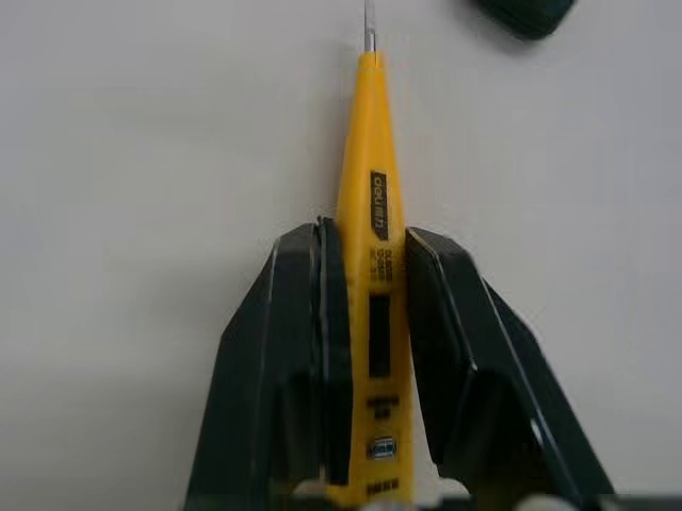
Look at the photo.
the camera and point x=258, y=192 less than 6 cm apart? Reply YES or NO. NO
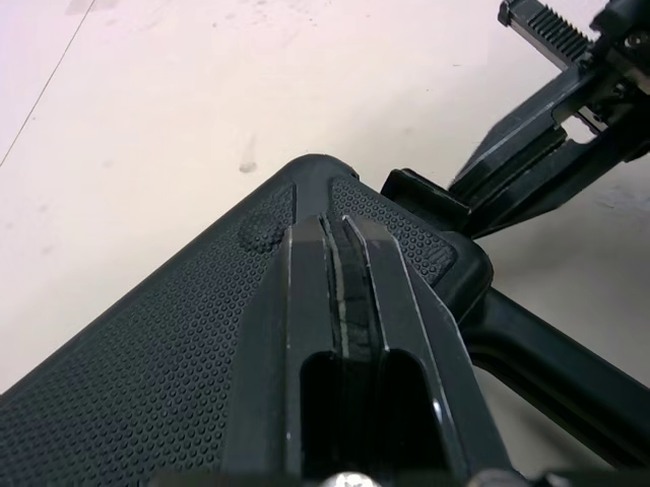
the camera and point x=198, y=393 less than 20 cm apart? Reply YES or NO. YES
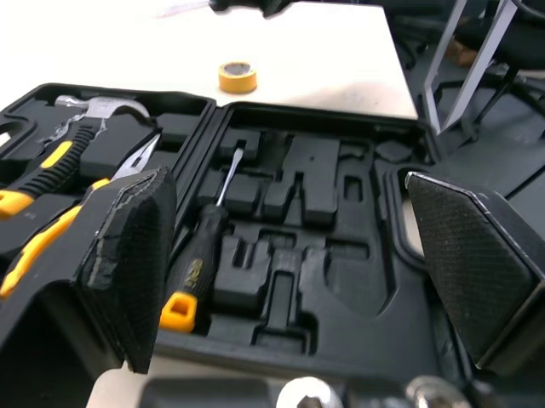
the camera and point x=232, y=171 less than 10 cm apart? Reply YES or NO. NO
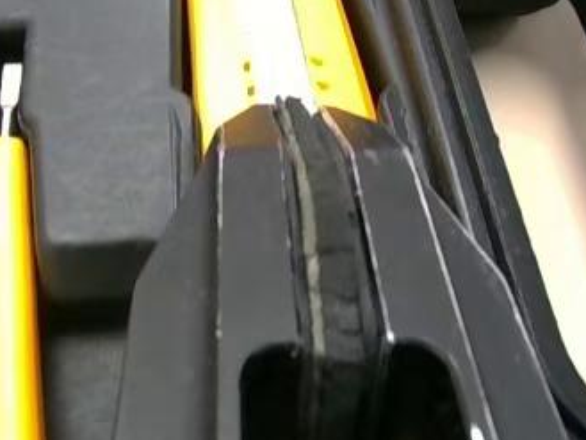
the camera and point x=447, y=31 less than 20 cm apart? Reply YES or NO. YES
